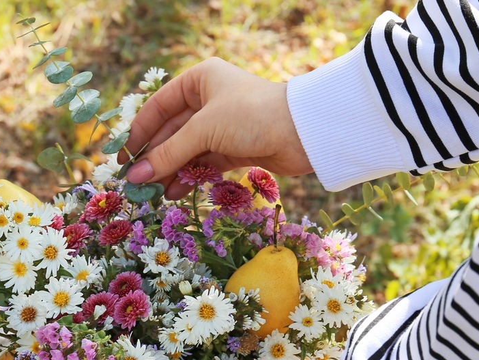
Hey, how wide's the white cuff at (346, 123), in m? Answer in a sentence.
Side to side, the width of the white cuff at (346, 123) is about 0.091 m.
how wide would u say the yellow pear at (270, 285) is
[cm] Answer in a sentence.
The real-world width of the yellow pear at (270, 285) is close to 5.7 cm.
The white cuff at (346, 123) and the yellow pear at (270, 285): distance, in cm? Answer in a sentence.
The distance separating the white cuff at (346, 123) and the yellow pear at (270, 285) is roughly 14.9 cm.
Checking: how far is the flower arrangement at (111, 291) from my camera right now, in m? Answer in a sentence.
The z-distance from the camera to the flower arrangement at (111, 291) is 0.761 m.
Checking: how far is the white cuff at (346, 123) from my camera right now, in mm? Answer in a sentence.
Seen from the camera, the white cuff at (346, 123) lies at a depth of 831 mm.
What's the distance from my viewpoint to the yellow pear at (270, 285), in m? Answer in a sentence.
The camera sees the yellow pear at (270, 285) at a depth of 0.771 m.
